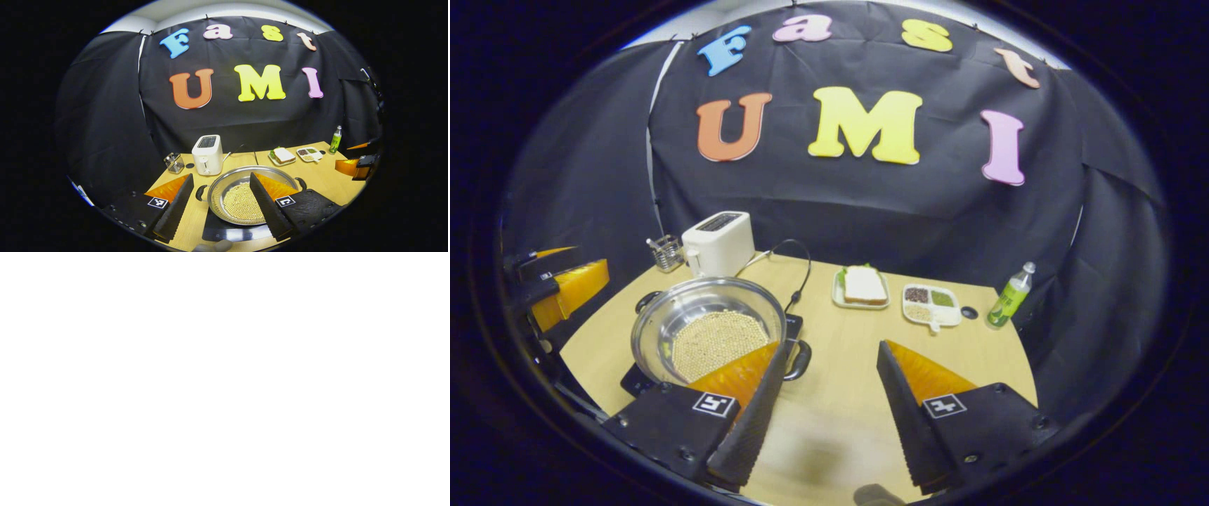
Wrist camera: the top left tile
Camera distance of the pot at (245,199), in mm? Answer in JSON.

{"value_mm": 272}

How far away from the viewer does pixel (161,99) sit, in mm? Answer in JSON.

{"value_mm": 657}

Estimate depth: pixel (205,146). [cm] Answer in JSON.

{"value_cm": 48.3}

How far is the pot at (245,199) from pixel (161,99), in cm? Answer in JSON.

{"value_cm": 78.1}

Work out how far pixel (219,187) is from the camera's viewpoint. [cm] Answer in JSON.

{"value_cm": 30.6}

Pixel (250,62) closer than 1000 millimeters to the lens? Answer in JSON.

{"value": true}

